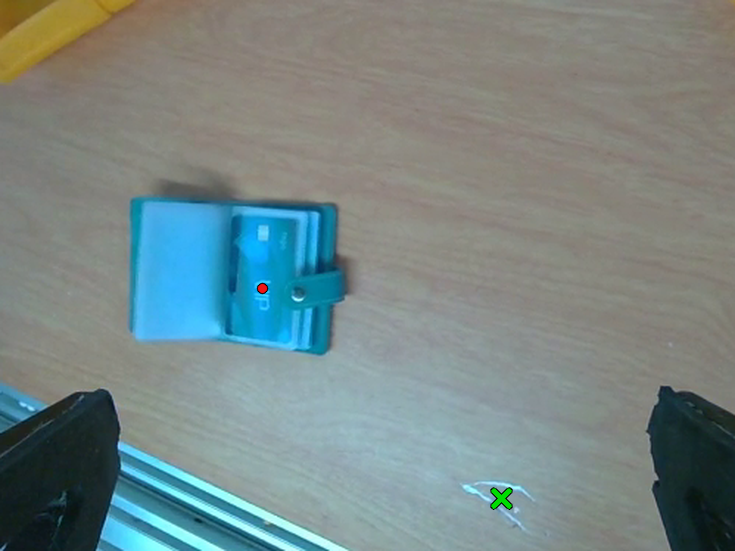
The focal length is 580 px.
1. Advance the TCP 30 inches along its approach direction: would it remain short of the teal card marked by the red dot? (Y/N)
N
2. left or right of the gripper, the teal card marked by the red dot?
left
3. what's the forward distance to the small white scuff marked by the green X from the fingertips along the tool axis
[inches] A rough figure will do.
~7 inches
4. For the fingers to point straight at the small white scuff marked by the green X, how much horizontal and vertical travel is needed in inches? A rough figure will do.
3 inches to the right and 10 inches down
